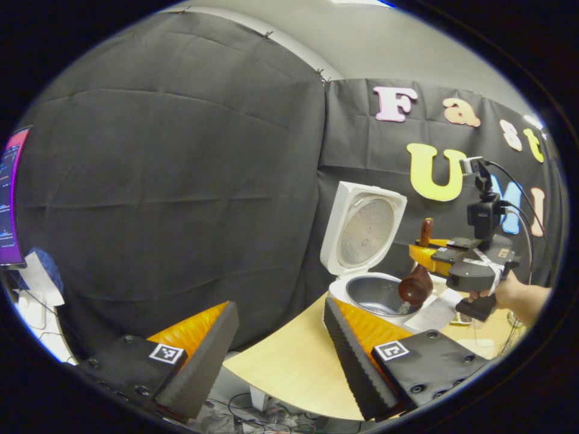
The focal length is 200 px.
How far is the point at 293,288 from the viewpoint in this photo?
107.9 centimetres

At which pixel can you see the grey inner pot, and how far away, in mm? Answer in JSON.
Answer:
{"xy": [376, 294], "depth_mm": 508}

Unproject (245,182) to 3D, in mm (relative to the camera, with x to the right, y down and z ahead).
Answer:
(-179, -160, 753)

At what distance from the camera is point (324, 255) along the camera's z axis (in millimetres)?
446

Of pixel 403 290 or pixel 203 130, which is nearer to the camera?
pixel 403 290

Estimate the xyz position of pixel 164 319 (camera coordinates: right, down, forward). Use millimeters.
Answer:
(-491, 463, 537)

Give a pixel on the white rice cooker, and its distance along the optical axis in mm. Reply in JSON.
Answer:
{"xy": [342, 283], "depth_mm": 450}

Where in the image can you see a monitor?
(5, 199)

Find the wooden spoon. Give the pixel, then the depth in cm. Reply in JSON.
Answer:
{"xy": [416, 287], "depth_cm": 30.0}

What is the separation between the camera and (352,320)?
0.103 m

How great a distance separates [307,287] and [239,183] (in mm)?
863

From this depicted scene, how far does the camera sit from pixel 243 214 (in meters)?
0.773

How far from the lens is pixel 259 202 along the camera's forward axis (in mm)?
822

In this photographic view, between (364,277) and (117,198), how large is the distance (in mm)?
770

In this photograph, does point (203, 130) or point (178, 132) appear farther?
point (203, 130)

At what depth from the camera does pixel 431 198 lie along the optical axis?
795 mm

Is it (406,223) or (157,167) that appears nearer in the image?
(157,167)

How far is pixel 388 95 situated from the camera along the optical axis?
87.5 centimetres

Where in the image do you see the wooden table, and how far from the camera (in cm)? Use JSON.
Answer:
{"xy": [286, 362], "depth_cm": 26.9}

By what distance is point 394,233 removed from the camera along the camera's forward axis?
505 mm

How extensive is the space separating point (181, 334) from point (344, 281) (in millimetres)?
444

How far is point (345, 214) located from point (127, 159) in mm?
626
